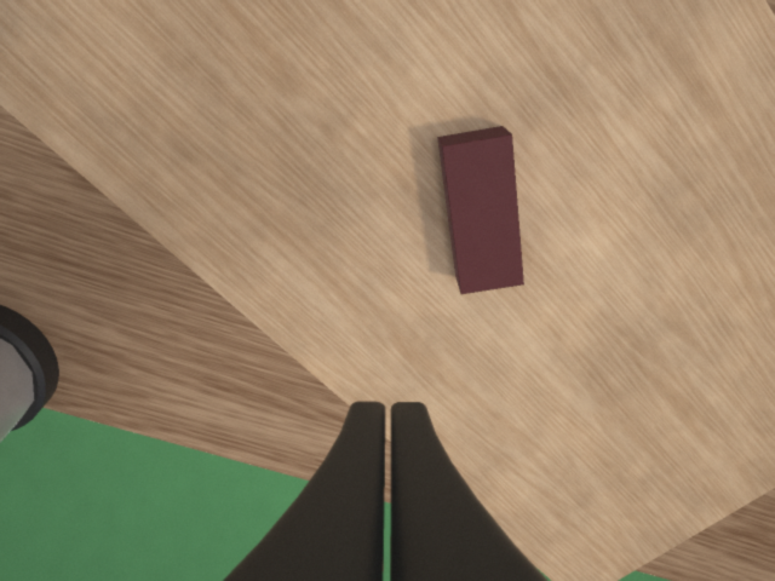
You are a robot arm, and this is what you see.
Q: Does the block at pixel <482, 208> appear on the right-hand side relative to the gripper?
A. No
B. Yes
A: B
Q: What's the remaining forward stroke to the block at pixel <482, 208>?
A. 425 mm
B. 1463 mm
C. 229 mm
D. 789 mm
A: C
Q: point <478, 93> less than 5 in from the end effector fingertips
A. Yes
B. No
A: B
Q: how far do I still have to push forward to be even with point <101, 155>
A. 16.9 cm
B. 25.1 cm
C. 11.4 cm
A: B
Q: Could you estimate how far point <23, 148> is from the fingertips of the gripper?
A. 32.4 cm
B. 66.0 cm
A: A
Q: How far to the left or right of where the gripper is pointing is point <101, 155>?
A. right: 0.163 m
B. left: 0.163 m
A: B
